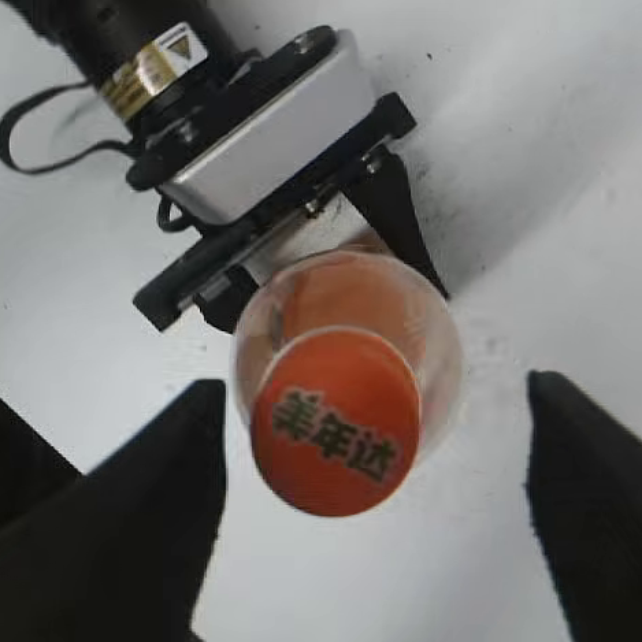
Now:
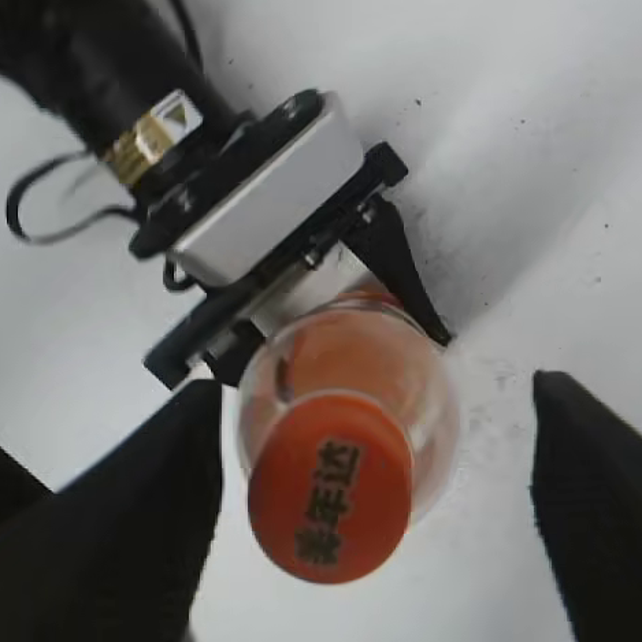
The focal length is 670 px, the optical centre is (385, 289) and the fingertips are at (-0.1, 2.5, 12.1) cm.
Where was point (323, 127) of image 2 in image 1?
[335, 66]
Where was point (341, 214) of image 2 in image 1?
[345, 162]
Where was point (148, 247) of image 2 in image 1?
[145, 178]
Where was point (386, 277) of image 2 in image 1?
[386, 232]
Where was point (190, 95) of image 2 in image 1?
[196, 28]
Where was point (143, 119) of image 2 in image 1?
[145, 49]
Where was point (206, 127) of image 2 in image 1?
[210, 63]
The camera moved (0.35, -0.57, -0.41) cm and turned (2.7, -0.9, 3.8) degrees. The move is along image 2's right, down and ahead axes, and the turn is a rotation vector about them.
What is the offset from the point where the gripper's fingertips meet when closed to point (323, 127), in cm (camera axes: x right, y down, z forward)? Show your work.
In image 1: (335, 66)
Lens distortion: small
Without the rotation = (335, 66) rotated by (-2.7, 0.9, -3.8) degrees = (333, 104)
Disparity in y = 104 − 127 = -23 px
Pixels from centre = 104 − 289 = -185 px
Depth = (focal length × move down − pixels from centre × move ahead) ÷ disparity = (670 × (-0.57) − (-185) × (-0.41)) ÷ (-23) = (-381.9 − 75.85) ÷ (-23) = -457.75 ÷ (-23) = 19.9 cm
Right of the camera = (x − centre x) × depth ÷ focal length = (323 − 385) × 19.9 ÷ 670 = -1.8 cm
Down from the camera = (y − centre y) × depth ÷ focal length = (127 − 289) × 19.9 ÷ 670 = -4.8 cm
Offset = (right, down, depth) − fingertips = (-1.8, -4.8, 19.9) − (-0.1, 2.5, 12.1) = (-1.7, -7.3, 7.8) cm
Between the fingers? no
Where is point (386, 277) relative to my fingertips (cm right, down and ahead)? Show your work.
In image 1: (386, 232)
Lens distortion: small, but the point shifts too little to triangulate reliably
Depth ≈ 31.2 cm
Right of the camera = (x − centre x) × depth ÷ focal length = (386 − 385) × 31.2 ÷ 670 = 0.0 cm
Down from the camera = (y − centre y) × depth ÷ focal length = (277 − 289) × 31.2 ÷ 670 = -0.6 cm
Offset = (right, down, depth) − fingertips = (0.0, -0.6, 31.2) − (-0.1, 2.5, 12.1) = (0.1, -3.1, 19.1) cm
Between the fingers? no
